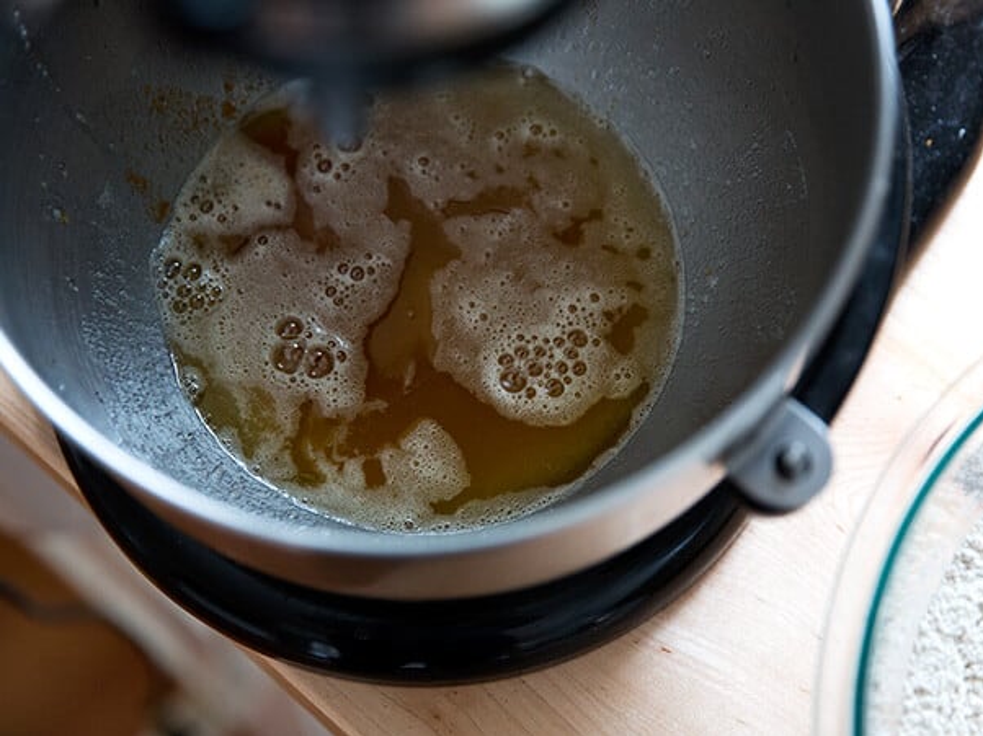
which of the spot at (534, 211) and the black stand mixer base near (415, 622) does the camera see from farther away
The spot at (534, 211) is the farther one.
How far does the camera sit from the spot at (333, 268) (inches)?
About 31.5 in.
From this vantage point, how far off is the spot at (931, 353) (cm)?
Roughly 75.8 cm.
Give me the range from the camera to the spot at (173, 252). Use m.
About 0.796 m from the camera.
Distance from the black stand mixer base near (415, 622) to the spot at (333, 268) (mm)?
Roughly 187 mm in a straight line.
